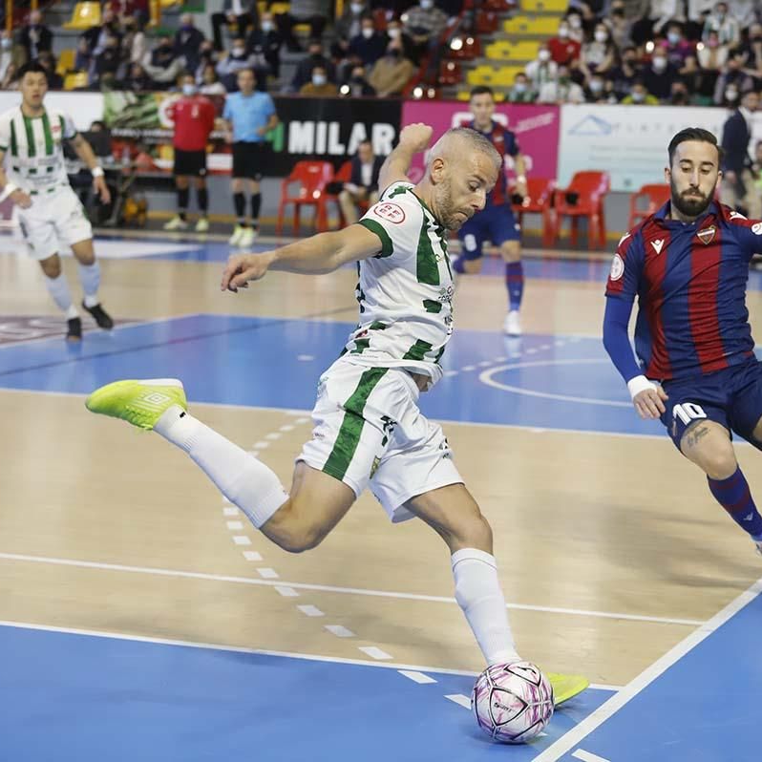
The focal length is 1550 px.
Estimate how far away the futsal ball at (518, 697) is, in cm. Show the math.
Edge pixels: (472, 703), (555, 703)
Actual span ≈ 24.2 cm
Span in pixels = 555 - 472 = 83 px
Distance from the camera = focal length · actual span / span in pixels = 1550 · 24.2 / 83 = 451.9 cm
